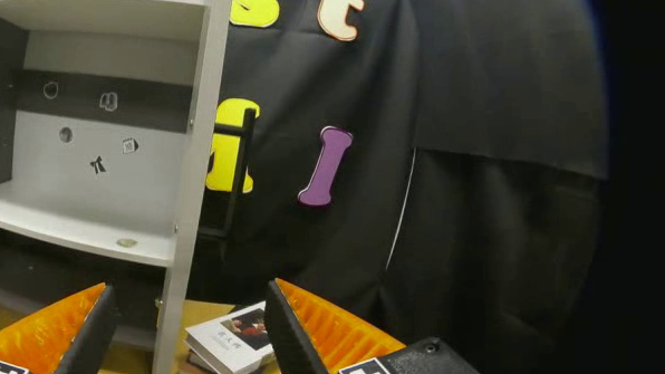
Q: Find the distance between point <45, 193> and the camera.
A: 55.7 cm
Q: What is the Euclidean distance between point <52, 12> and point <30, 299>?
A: 65.8 cm
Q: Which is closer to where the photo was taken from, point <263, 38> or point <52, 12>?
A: point <52, 12>
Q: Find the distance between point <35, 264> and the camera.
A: 53.0 cm
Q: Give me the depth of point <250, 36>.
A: 89.9 cm
